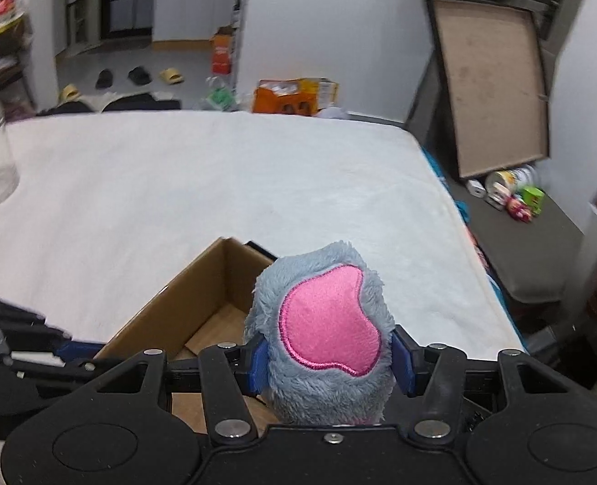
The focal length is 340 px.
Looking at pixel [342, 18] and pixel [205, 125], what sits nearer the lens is pixel [205, 125].
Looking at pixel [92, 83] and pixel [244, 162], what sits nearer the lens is pixel [244, 162].
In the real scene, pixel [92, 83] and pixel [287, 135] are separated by 1882 mm, point to point.
